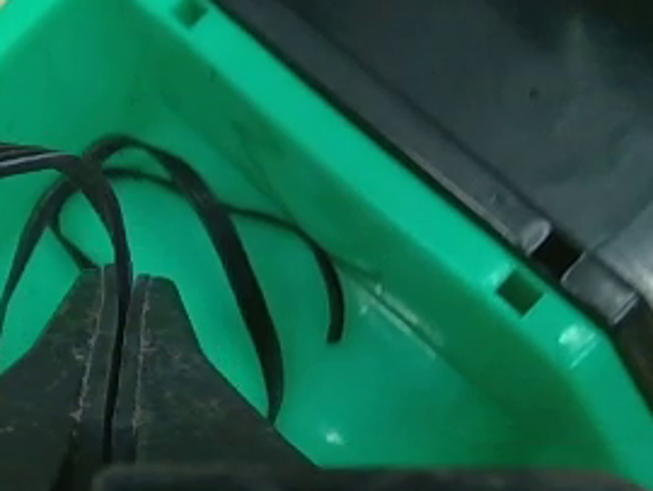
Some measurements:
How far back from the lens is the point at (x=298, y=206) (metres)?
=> 0.242 m
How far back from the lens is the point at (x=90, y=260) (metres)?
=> 0.264 m
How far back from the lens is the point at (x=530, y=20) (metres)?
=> 0.278 m
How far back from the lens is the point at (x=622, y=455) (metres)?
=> 0.199 m
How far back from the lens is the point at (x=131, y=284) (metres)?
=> 0.135 m
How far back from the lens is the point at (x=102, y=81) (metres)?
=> 0.239 m
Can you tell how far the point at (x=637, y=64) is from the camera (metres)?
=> 0.274 m
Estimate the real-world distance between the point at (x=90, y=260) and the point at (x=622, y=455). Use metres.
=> 0.144 m
